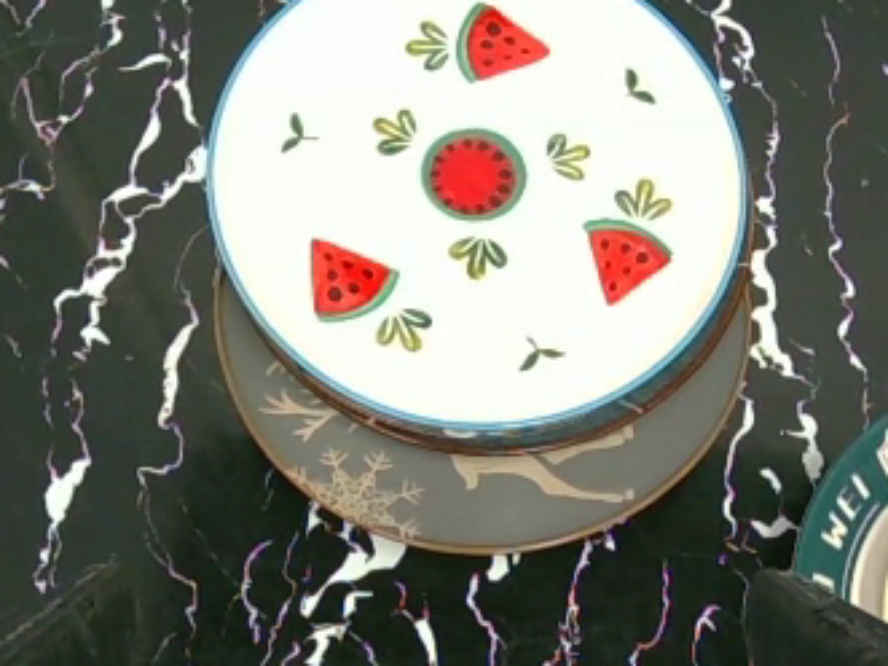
Query: Distance, please: fingertips to the teal-rimmed plate near <857, 516>. [centimeters] Just the number.
Result: 30.0
Query: Please identify which of the white plate near <478, 175> and the brown plate near <460, 484> is closest to the gripper fingertips.
Result: brown plate
